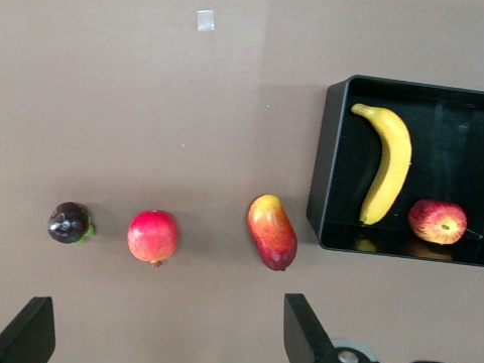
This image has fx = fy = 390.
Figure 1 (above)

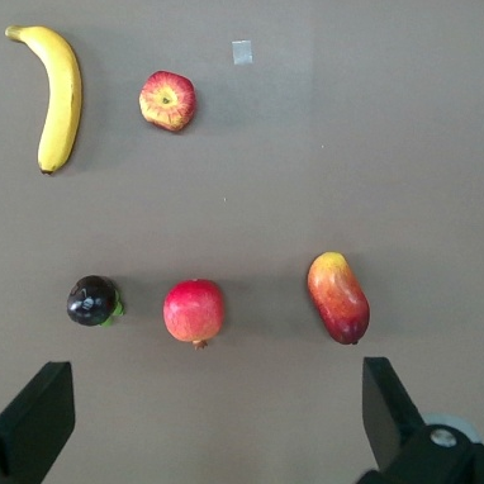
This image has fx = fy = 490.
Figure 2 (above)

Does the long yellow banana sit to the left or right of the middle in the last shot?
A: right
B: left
B

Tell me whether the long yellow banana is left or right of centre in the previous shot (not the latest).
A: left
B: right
B

